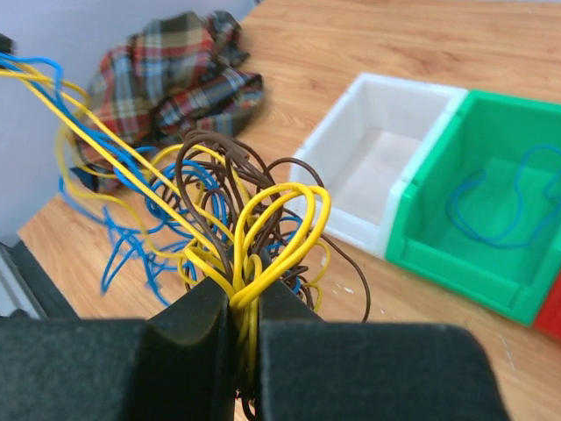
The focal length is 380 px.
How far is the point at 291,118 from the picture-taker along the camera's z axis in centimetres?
55.3

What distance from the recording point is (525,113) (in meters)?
0.347

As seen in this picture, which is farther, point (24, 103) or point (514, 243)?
point (24, 103)

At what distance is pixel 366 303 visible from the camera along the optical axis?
0.365 metres

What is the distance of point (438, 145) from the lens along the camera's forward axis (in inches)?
13.63

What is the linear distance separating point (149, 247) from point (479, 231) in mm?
385

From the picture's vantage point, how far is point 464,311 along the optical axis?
335mm

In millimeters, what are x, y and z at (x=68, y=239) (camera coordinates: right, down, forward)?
(-320, 44, 554)

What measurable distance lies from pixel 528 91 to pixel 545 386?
0.328 m

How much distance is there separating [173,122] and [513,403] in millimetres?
516

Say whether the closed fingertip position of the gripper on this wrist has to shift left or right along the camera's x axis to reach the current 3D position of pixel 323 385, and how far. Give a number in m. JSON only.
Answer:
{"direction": "right", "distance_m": 0.016}

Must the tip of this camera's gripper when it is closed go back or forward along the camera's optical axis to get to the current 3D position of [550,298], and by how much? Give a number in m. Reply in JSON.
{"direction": "forward", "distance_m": 0.126}

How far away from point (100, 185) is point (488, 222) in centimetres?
51.5

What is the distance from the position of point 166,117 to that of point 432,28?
421mm

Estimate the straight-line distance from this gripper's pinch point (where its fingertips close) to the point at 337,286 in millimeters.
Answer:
252

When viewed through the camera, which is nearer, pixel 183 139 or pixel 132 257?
pixel 132 257

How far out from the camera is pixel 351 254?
39.9 centimetres

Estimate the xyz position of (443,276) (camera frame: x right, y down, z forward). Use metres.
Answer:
(0.137, 0.056, 0.323)

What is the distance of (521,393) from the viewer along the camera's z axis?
291mm

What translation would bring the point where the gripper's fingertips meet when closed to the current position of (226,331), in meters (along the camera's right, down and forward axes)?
(0.002, 0.004, -0.079)

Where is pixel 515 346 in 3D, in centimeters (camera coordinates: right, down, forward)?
(18.9, 10.9, 30.9)

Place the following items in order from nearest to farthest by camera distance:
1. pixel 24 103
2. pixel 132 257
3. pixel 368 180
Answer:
pixel 368 180
pixel 132 257
pixel 24 103

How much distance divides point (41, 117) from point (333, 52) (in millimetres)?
497

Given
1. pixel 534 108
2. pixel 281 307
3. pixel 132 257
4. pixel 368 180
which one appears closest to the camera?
pixel 281 307

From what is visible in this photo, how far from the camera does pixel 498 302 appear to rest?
0.299 meters

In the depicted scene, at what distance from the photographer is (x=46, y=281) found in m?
0.537

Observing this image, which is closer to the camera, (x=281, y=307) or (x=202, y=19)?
(x=281, y=307)
